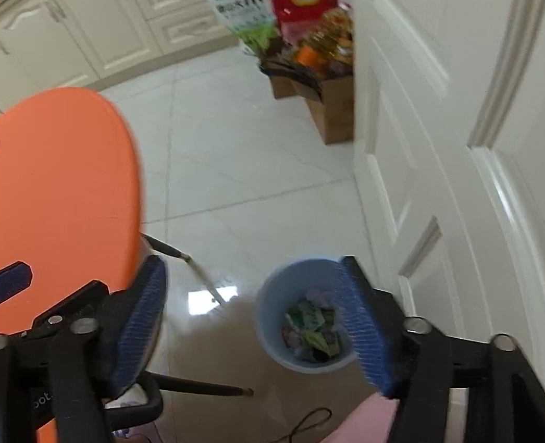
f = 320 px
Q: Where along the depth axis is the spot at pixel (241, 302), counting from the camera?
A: About 95.6 centimetres
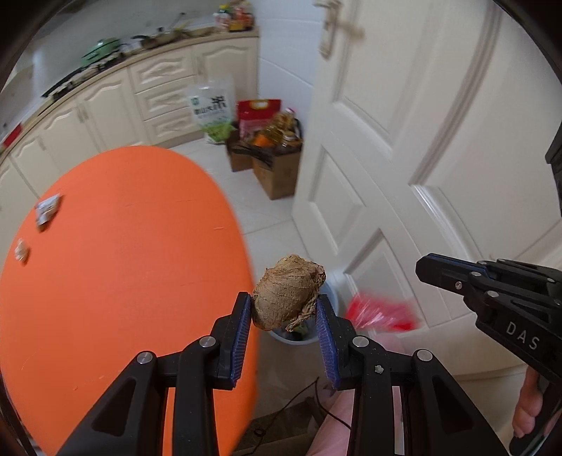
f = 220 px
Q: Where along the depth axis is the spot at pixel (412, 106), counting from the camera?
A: About 28.8 centimetres
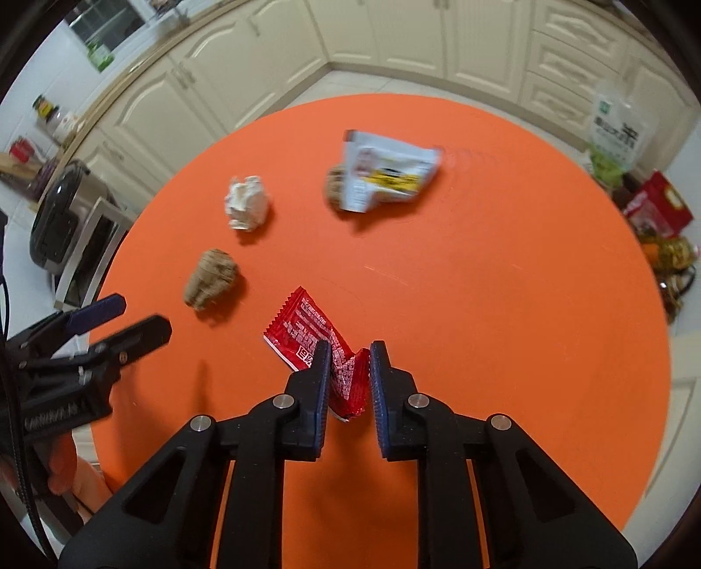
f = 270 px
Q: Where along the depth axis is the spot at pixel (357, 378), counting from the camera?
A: About 11.8 centimetres
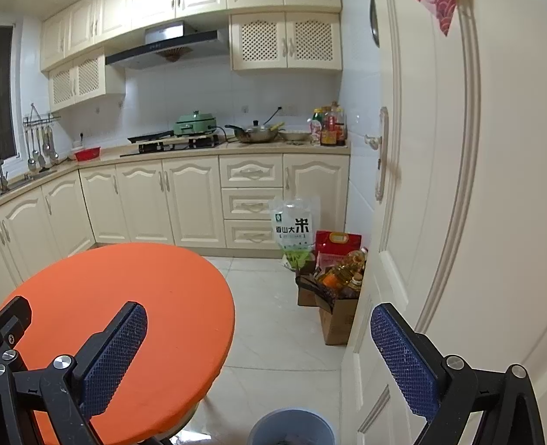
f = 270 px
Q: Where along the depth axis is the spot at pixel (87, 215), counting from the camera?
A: About 192.3 centimetres
